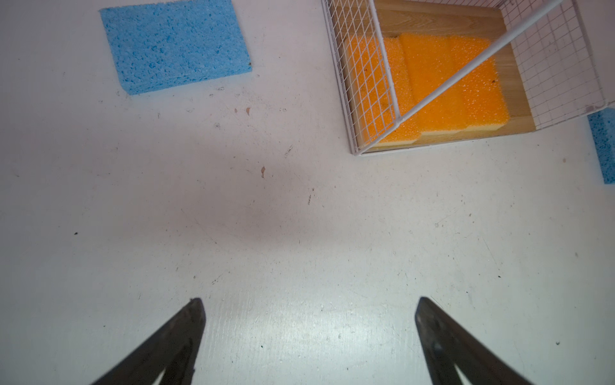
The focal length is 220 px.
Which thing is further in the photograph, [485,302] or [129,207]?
[485,302]

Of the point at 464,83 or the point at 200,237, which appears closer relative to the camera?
the point at 200,237

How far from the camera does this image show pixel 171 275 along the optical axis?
19.1 cm

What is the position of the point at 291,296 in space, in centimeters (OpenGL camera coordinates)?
(-1.8, -9.9, -21.3)

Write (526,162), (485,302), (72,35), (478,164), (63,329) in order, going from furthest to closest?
(526,162)
(478,164)
(485,302)
(72,35)
(63,329)

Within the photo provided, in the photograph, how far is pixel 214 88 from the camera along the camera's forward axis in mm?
228

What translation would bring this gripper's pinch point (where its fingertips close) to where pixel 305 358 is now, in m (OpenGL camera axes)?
(-0.003, -0.102, -0.113)

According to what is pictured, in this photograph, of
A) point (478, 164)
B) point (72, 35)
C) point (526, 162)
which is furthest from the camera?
point (526, 162)

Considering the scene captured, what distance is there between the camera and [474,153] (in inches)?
11.75

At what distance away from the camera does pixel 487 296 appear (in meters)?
0.267

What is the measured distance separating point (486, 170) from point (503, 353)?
21.3 centimetres

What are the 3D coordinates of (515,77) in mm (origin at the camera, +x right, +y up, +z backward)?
(309, 156, -322)

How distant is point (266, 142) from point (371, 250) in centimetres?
16.0

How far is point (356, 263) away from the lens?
0.234 meters

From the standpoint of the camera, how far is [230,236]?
208 mm

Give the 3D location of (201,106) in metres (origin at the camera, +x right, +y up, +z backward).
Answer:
(-0.112, 0.079, -0.222)

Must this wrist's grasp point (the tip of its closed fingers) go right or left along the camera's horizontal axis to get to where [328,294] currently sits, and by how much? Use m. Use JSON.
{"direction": "right", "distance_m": 0.020}

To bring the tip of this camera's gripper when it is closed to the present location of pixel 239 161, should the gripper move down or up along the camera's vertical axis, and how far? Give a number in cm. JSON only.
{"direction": "up", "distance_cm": 7.8}

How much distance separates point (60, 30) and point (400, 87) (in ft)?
1.122

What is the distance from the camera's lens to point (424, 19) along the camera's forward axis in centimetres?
29.6

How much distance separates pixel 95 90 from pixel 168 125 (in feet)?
0.225

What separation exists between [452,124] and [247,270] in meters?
0.275

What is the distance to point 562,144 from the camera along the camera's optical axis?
1.137 feet

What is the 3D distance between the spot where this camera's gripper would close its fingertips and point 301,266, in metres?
0.128

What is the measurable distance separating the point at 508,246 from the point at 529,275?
0.154 feet

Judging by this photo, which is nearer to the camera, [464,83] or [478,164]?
[464,83]

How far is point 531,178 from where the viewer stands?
317 millimetres
